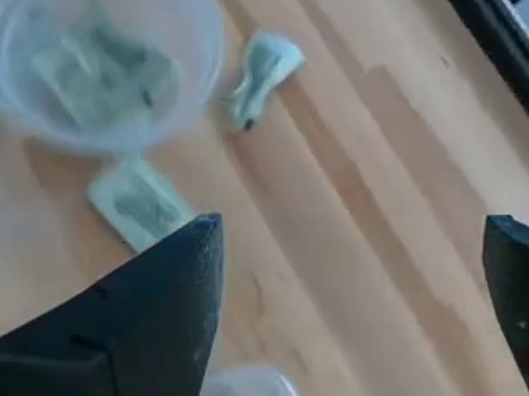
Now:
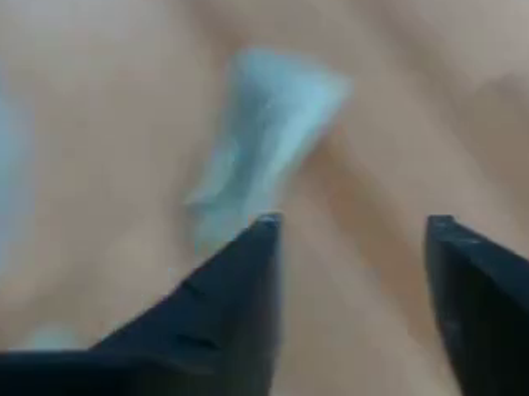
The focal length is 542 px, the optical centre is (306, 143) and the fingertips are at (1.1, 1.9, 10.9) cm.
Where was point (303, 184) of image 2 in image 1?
[280, 97]
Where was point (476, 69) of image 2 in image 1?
[366, 60]
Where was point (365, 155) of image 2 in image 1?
[311, 89]
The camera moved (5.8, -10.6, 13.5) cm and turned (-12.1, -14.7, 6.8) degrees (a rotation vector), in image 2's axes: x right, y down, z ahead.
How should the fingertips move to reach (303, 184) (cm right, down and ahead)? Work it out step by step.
In image 1: (280, 97)
Lens distortion: small
With the camera's turn undone = (280, 97) rotated by (12.1, 14.7, -6.8) degrees = (410, -30)
Parallax in y = -30 - 184 = -214 px
Pixels from centre = -30 - 143 = -173 px
Depth = (focal length * move down - pixels from centre * move ahead) / parallax = (542 * (-10.6) - (-173) * 13.5) / (-214) = (-5745.2 - (-2335.5)) / (-214) = -3409.7 / (-214) = 15.9 cm
Right of the camera = (x - centre x) * depth / focal length = (303 - 306) * 15.9 / 542 = -0.1 cm
Down from the camera = (y - centre y) * depth / focal length = (184 - 143) * 15.9 / 542 = 1.2 cm
Offset = (right, down, depth) - fingertips = (-0.1, 1.2, 15.9) - (1.1, 1.9, 10.9) = (-1.2, -0.7, 5.0) cm
Between the fingers? no
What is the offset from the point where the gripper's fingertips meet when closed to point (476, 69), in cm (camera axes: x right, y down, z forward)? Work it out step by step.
In image 1: (366, 60)
Lens distortion: small
With the camera's turn undone = (366, 60) rotated by (12.1, 14.7, -6.8) degrees = (504, -90)
Parallax in y = -90 - 69 = -159 px
Pixels from centre = -90 - 143 = -233 px
Depth = (focal length * move down - pixels from centre * move ahead) / parallax = (542 * (-10.6) - (-233) * 13.5) / (-159) = (-5745.2 - (-3145.5)) / (-159) = -2599.7 / (-159) = 16.4 cm
Right of the camera = (x - centre x) * depth / focal length = (476 - 306) * 16.4 / 542 = 5.1 cm
Down from the camera = (y - centre y) * depth / focal length = (69 - 143) * 16.4 / 542 = -2.2 cm
Offset = (right, down, depth) - fingertips = (5.1, -2.2, 16.4) - (1.1, 1.9, 10.9) = (4.0, -4.1, 5.5) cm
Between the fingers? no
